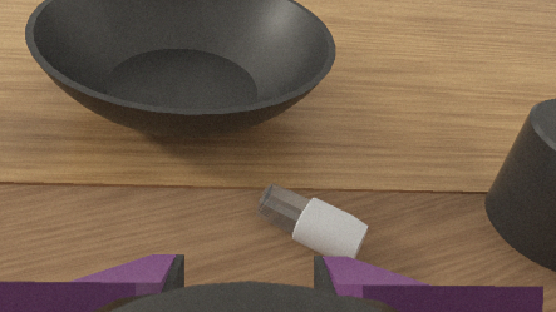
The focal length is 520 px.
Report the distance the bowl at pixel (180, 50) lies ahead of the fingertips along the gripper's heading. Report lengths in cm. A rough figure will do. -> Around 13 cm.
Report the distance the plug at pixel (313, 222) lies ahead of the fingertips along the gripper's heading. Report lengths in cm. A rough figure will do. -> Around 3 cm.
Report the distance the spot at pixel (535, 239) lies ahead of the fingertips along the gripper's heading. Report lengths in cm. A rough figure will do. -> Around 3 cm.
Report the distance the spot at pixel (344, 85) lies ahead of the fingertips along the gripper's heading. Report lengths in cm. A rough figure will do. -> Around 12 cm.
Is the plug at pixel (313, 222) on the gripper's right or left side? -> Right.
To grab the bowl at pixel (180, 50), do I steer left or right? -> Left.
